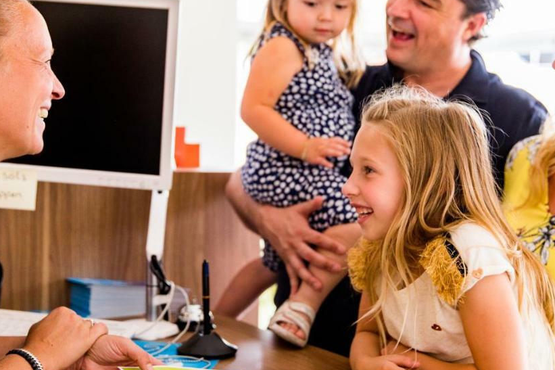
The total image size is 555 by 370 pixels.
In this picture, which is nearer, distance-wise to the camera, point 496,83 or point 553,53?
point 496,83

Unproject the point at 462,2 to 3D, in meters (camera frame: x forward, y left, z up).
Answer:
(2.22, -0.51, 0.50)

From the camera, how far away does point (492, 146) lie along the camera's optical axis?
6.87 ft

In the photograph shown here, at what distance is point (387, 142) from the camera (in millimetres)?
1502

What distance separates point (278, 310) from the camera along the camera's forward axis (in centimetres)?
188

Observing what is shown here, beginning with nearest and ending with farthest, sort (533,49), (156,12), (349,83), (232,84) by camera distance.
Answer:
(156,12)
(349,83)
(232,84)
(533,49)

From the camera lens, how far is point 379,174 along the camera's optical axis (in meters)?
1.50

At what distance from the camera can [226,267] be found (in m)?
2.49

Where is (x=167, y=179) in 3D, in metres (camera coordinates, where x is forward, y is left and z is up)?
(1.91, 0.26, 0.01)

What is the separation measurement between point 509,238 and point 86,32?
1.11 meters

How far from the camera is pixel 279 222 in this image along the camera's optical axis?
7.04 ft

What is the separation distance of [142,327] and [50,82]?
70 centimetres

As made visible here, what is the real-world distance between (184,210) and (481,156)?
3.65 ft

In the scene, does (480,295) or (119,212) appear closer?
(480,295)

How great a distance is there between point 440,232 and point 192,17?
5257 millimetres

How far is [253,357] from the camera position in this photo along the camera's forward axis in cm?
165

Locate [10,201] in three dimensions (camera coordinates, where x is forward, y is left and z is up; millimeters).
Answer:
(2048, 683, -42)

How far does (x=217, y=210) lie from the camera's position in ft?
8.06

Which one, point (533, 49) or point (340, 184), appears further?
point (533, 49)

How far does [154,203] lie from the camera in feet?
6.63

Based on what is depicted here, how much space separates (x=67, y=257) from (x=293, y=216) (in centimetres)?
62

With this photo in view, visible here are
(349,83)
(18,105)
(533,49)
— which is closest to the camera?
(18,105)

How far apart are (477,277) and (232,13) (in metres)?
5.56
